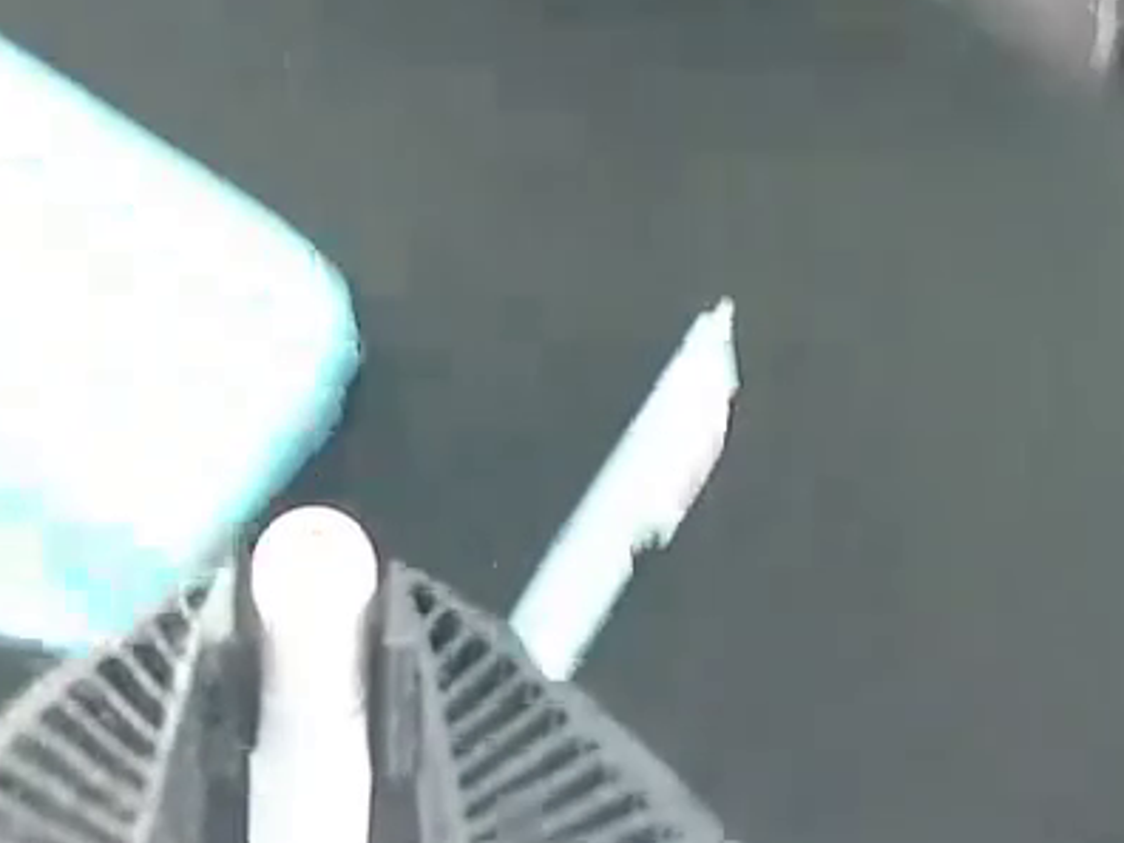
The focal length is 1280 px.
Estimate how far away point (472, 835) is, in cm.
9.5
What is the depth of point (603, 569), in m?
0.352
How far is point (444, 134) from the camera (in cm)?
39.3
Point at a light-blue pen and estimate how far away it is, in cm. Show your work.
Pixel: (634, 495)
Edges: (601, 464), (683, 516)
Size in pixels = sqrt((683 - 601)**2 + (516 - 464)**2) = 97 px
Real size ~ 2.7 cm
Distance from the camera = focal length * real size / size in pixels = 1280 * 2.7 / 97 = 35.6 cm
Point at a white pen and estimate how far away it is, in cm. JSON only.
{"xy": [307, 830], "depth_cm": 13.1}
